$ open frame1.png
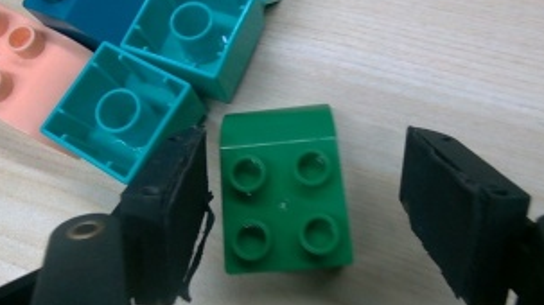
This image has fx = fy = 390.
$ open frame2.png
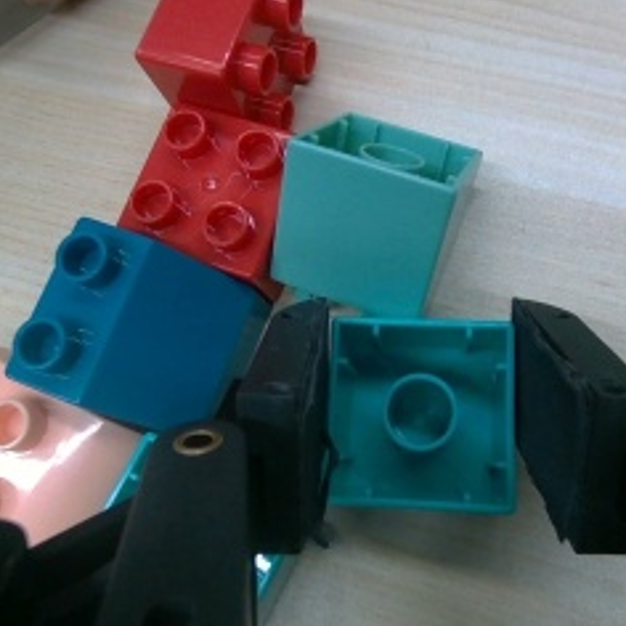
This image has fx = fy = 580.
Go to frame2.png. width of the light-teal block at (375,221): 3.1 cm
